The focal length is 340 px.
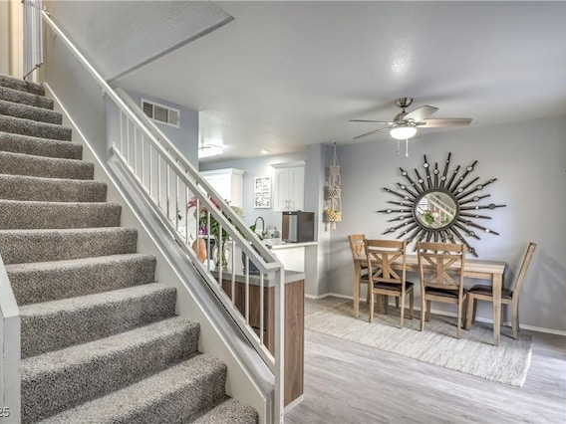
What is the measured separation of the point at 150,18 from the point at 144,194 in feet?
4.31

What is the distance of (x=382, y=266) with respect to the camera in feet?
13.4

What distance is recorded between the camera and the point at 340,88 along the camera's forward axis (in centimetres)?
306

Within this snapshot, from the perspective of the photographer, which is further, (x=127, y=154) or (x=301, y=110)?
(x=301, y=110)

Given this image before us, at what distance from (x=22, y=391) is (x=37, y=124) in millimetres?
2423

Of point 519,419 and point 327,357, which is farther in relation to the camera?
point 327,357

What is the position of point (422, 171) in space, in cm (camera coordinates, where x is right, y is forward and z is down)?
(196, 483, -57)

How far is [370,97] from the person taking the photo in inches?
129

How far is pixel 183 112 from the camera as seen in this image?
144 inches

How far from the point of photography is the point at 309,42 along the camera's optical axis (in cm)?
226

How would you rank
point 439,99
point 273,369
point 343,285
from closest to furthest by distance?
point 273,369 → point 439,99 → point 343,285

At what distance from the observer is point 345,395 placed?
8.15ft

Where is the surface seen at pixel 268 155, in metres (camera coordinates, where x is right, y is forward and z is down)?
(-0.28, 6.53, -1.09)

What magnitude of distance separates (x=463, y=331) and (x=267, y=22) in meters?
3.76

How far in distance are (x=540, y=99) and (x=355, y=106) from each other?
1.75 meters

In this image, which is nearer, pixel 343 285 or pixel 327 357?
pixel 327 357

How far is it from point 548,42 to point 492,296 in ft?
8.15

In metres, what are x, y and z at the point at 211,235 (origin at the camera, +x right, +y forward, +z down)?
(-0.56, 2.64, 0.18)

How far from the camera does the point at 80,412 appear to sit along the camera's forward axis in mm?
1410

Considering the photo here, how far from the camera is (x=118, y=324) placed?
6.12ft

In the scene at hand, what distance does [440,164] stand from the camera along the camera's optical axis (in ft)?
15.4

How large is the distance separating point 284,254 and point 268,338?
8.98 feet

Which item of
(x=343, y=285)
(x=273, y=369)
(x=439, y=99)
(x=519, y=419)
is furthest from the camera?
(x=343, y=285)
